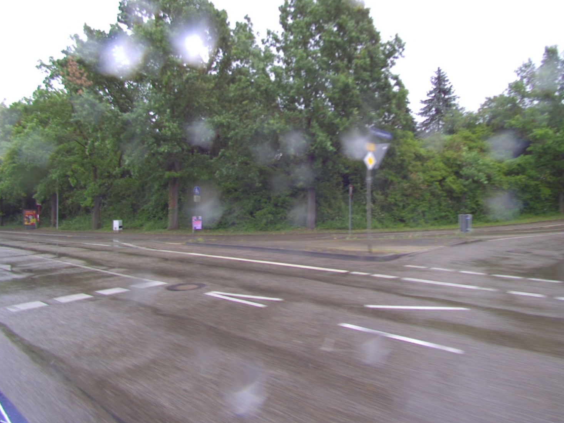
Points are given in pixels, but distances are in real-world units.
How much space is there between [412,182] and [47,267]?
22.1 meters

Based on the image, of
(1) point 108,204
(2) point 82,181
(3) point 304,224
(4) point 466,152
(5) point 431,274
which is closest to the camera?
(5) point 431,274

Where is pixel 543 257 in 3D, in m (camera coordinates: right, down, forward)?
(7.89, 1.36, 11.26)

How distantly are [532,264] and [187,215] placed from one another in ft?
87.7

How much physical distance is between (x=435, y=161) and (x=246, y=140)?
14213mm

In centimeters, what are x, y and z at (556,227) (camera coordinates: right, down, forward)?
(1820, 101, 2479)

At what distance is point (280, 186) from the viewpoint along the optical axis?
2833 cm

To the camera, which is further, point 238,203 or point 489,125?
point 489,125

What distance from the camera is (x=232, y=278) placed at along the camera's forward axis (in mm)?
28179

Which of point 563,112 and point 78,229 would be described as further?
point 78,229

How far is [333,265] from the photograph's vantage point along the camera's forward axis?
1050 centimetres

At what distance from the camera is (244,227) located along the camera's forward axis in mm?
28095

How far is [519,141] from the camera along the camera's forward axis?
33810 mm

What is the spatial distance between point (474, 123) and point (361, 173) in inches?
568

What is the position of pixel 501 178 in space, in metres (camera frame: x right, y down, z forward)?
(16.15, -2.34, 27.59)

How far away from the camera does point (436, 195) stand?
26888 mm

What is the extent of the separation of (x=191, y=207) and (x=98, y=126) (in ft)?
29.6

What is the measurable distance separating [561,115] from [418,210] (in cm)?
1596

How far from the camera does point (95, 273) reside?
10.6 metres

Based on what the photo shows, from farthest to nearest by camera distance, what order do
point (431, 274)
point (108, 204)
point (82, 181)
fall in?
point (108, 204)
point (82, 181)
point (431, 274)

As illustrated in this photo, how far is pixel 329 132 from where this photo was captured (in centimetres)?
2202

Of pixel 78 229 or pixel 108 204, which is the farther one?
pixel 108 204

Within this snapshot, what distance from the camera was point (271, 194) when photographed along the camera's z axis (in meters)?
28.8
